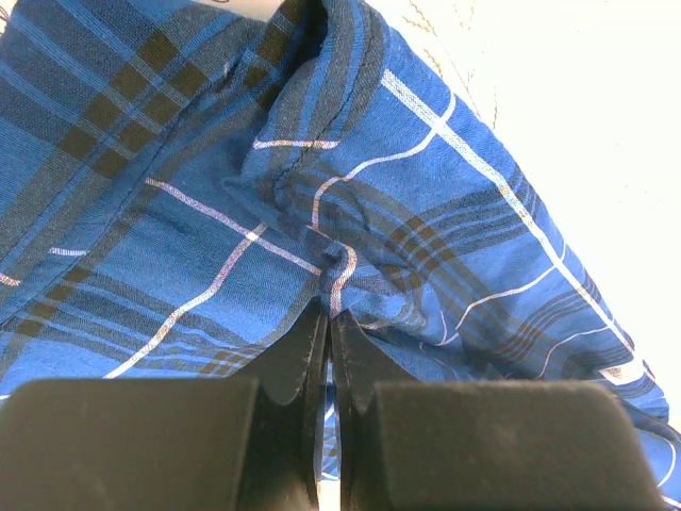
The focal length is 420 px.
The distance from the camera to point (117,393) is 3.3 centimeters.
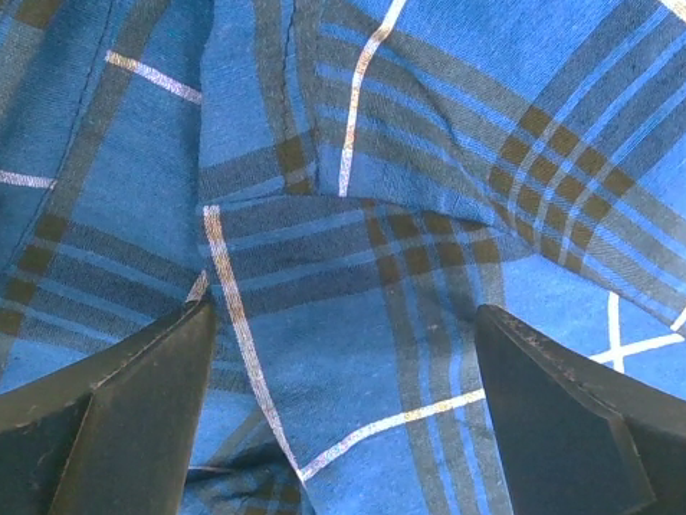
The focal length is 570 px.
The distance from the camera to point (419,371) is 15.9 centimeters.
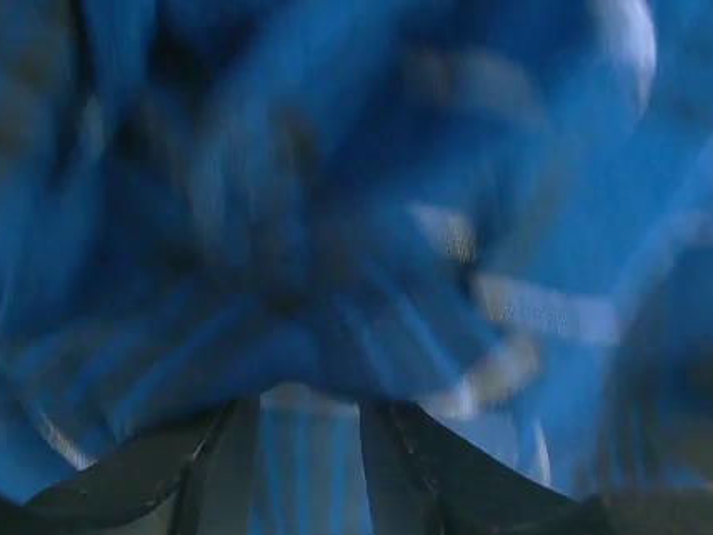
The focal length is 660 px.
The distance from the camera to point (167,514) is 6.4 centimeters.
